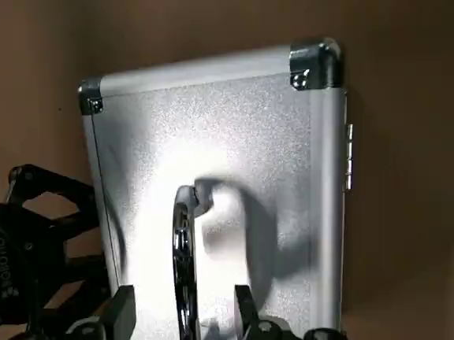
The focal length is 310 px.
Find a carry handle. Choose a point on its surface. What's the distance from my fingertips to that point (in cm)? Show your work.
Where the fingertips would meet: at (186, 297), depth ~ 15.6 cm
Carry handle: at (183, 245), depth ~ 14.7 cm
Forward = object depth - fingertip depth = 14.7 - 15.6 = -0.9 cm
Right of the fingertips ~ -0.1 cm
Down from the fingertips ~ -2.8 cm
Straight-line distance = sqrt(forward**2 + right**2 + down**2) = sqrt((-0.9)**2 + (-0.1)**2 + (-2.8)**2) = 2.9 cm
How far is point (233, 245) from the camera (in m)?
0.177
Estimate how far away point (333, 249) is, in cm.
15.7
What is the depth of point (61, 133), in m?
0.428
